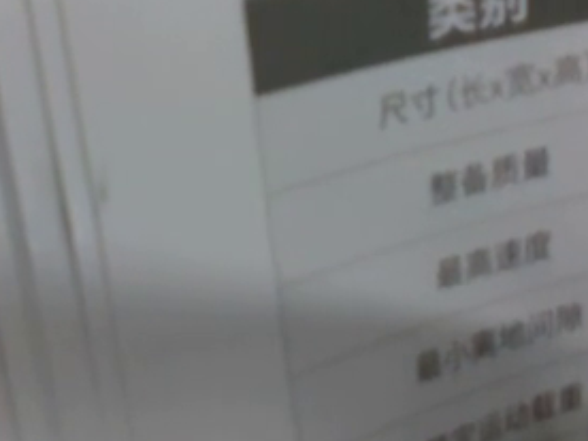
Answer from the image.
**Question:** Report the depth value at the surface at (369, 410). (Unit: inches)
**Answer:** It's about 4.0 inches away.

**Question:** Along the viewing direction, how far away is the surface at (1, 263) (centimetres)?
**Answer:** Estimated at 9.0 centimetres.

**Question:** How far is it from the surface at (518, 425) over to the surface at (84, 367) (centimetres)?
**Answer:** Somewhere around 3.7 centimetres.

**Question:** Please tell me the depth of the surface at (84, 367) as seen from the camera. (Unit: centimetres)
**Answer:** Looks like 9.5 centimetres.

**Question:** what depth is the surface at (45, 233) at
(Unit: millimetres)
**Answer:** Around 91 millimetres.

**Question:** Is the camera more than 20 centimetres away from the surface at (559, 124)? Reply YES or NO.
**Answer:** NO

